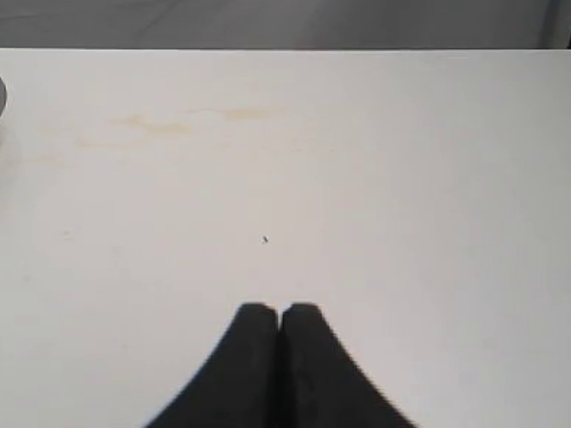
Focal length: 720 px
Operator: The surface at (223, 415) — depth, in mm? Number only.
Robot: 81
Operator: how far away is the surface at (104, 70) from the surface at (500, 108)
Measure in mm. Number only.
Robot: 338
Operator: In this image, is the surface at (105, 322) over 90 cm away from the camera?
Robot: No.
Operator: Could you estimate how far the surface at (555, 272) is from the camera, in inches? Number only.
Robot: 16.0
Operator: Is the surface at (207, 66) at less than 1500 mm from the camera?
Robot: Yes.
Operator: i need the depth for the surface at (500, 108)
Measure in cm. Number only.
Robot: 57.5
